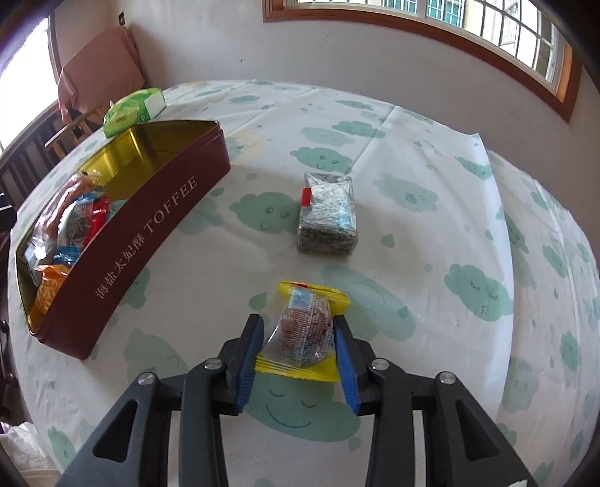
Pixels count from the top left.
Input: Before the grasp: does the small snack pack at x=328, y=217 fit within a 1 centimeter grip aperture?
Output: nope
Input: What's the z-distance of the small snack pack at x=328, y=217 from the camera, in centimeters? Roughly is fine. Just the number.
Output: 14
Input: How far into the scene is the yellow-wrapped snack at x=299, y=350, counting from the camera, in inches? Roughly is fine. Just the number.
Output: 4
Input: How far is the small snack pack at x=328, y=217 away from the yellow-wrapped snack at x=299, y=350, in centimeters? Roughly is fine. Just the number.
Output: 8
